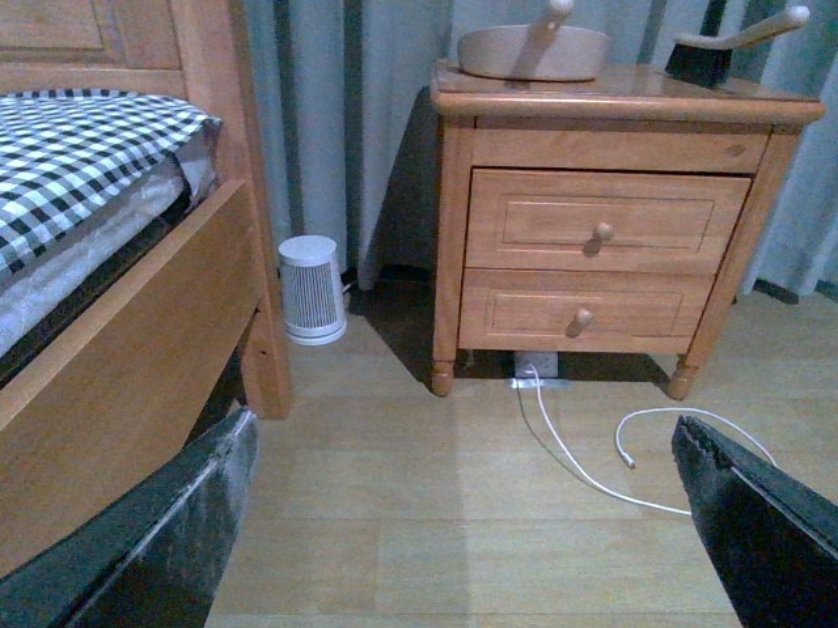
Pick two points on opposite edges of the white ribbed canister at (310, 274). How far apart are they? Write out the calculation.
Actual span ≈ 22.5 cm
Edge pixels: (306, 235), (318, 344)
Span in pixels = √((318 − 306)² + (344 − 235)²) = 110 px
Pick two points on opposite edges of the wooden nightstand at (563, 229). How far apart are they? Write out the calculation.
Actual span ≈ 46.0 cm
Edge pixels: (439, 228), (758, 233)
Span in pixels = √((758 − 439)² + (233 − 228)²) = 319 px
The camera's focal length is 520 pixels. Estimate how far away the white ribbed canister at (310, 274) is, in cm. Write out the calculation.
Depth = focal length × actual span / span in pixels = 520 × 22.5 / 110 = 106.4 cm
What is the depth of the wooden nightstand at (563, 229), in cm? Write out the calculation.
Depth = focal length × actual span / span in pixels = 520 × 46.0 / 319 = 75.0 cm
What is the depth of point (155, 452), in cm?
42.7
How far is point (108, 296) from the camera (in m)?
0.396
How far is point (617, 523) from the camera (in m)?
0.705
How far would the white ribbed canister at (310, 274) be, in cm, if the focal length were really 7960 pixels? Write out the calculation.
Depth = focal length × actual span / span in pixels = 7960 × 22.5 / 110 = 1628.2 cm
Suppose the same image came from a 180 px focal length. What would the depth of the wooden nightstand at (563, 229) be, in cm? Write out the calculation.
Depth = focal length × actual span / span in pixels = 180 × 46.0 / 319 = 26.0 cm
